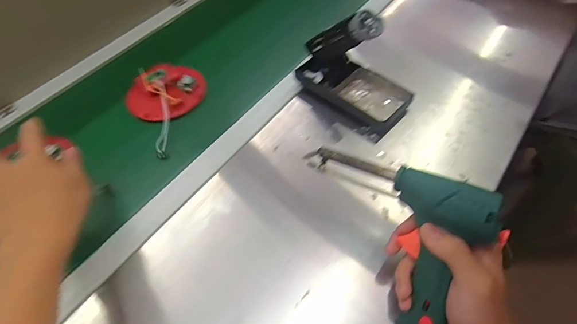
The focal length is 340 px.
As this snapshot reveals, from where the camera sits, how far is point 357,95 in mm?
498

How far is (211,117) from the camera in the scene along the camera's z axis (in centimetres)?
98.4

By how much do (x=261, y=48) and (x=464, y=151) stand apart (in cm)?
56.7

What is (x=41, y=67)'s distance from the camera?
35.83 inches

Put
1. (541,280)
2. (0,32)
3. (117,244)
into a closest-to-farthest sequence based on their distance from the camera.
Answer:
(117,244)
(0,32)
(541,280)

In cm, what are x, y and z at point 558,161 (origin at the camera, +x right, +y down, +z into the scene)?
(61.2, -0.2, 77.6)

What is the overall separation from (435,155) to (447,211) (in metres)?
0.182

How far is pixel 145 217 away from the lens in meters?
0.426

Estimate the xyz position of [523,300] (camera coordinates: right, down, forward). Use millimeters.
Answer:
(1001, 591, 1459)

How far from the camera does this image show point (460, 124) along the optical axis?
0.475 metres

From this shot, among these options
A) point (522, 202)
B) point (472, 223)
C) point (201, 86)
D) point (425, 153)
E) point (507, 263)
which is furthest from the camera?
point (507, 263)

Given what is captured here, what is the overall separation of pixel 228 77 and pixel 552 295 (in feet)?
4.934

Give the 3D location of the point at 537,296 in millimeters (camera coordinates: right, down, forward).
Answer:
(1029, 556, 1415)

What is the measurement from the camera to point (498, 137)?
453mm

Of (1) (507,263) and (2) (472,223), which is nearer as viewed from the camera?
(2) (472,223)

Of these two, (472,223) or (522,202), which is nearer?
(472,223)

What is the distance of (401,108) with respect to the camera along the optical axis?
1.594ft

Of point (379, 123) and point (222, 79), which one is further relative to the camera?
point (222, 79)

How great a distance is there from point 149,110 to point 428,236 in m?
0.427

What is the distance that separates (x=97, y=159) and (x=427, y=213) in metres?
0.460

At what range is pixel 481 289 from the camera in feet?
0.885

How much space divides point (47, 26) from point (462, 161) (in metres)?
1.014

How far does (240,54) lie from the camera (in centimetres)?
87.6
